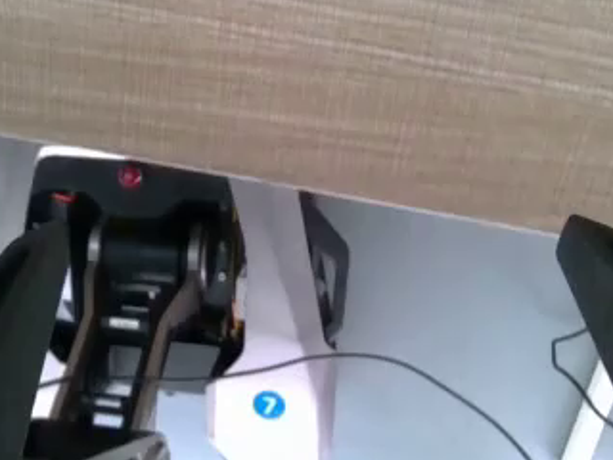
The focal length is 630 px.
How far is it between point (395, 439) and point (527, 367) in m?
0.291

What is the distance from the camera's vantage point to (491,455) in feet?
4.022

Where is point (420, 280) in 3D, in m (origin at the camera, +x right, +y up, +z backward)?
(0.202, -0.093, -1.131)

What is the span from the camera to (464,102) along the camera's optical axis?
292 millimetres

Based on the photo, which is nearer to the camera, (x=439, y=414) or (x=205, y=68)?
(x=205, y=68)

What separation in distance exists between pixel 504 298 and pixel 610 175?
0.870 meters

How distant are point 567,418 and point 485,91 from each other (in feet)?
3.508

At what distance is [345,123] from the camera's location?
0.979ft

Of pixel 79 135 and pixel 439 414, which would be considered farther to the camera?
pixel 439 414

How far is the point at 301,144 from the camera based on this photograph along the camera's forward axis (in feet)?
0.993

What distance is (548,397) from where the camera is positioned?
1177 millimetres

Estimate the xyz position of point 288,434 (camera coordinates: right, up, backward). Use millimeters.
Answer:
(-29, -321, -960)

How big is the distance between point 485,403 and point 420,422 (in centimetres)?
12.9

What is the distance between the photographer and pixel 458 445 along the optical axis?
1225 mm

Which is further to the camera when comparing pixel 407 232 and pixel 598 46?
pixel 407 232

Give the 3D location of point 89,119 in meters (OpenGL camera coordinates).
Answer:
(-0.107, 0.054, -0.305)

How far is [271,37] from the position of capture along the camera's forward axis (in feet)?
0.949

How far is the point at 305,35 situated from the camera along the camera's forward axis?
288mm

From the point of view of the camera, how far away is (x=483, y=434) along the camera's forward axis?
3.980 feet

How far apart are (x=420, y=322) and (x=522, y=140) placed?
890mm

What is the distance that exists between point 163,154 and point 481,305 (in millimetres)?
930
